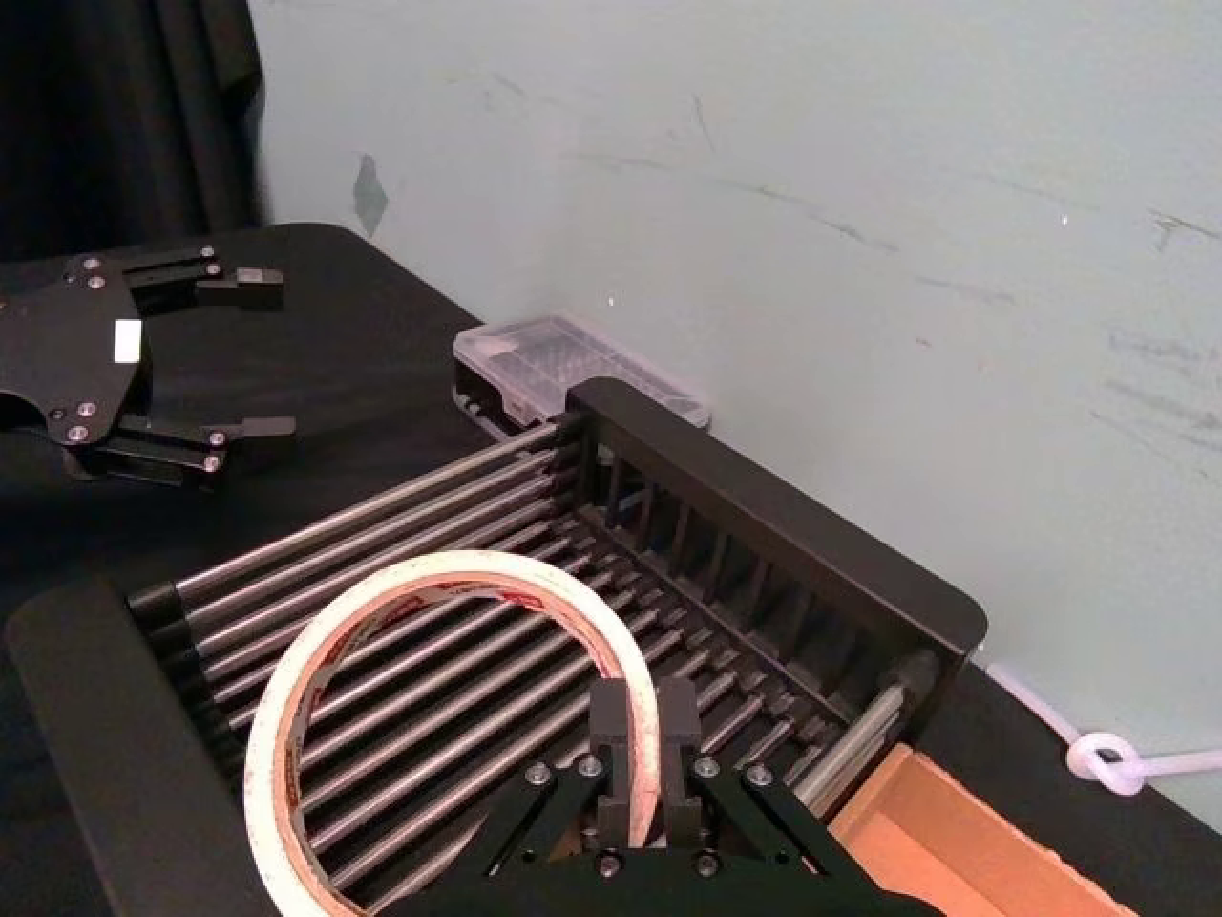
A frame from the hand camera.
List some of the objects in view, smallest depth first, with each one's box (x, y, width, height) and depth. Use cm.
orange cardboard box: [831, 745, 303, 172], 29.1 cm
black dish rack: [8, 380, 977, 537], 32.6 cm
clear plastic case: [453, 315, 257, 113], 47.0 cm

